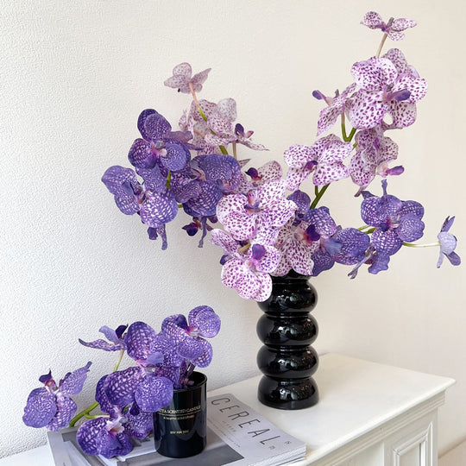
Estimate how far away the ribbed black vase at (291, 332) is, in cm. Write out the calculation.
Edges: (290, 271), (291, 409)
Physical size ~ 26.1 cm
Size in pixels = sqrt((291 - 290)**2 + (409 - 271)**2) = 138 px
Focal length ~ 490 px
Depth = focal length * physical size / size in pixels = 490 * 26.1 / 138 = 92.7 cm
